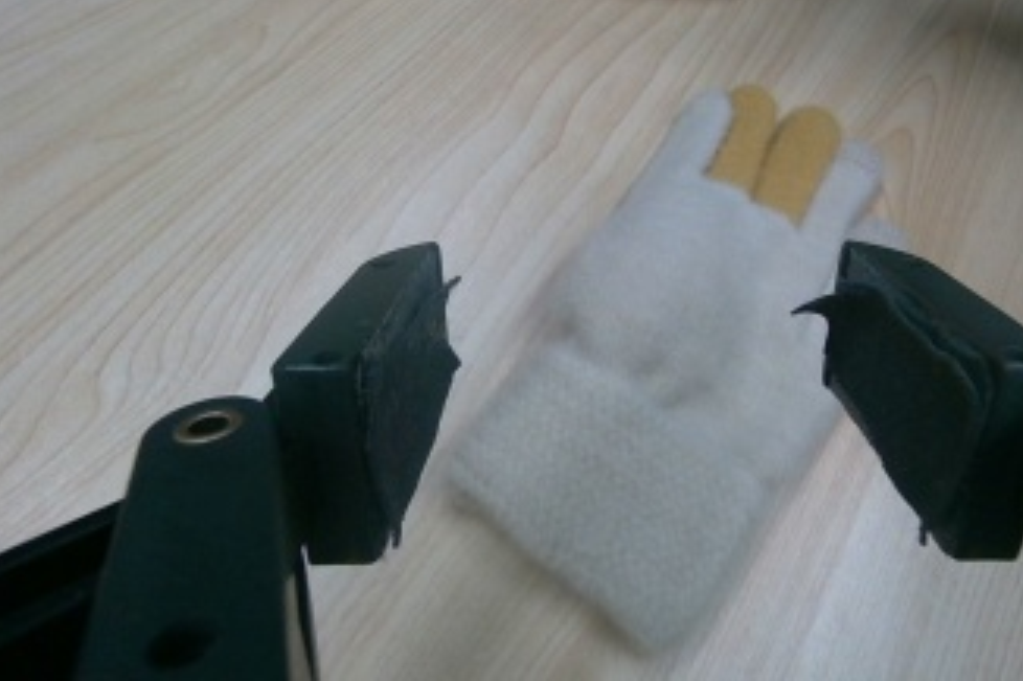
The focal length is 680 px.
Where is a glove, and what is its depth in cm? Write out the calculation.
Pixel: (660, 418)
Endpoints: (562, 268), (823, 438)
Span in pixels = √((823 − 562)² + (438 − 268)²) = 311 px
Actual span ≈ 9.2 cm
Distance from the camera = focal length × actual span ÷ span in pixels = 680 × 9.2 ÷ 311 = 20.1 cm
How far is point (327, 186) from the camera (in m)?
0.231
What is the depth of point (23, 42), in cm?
24.9
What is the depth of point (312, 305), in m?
0.208
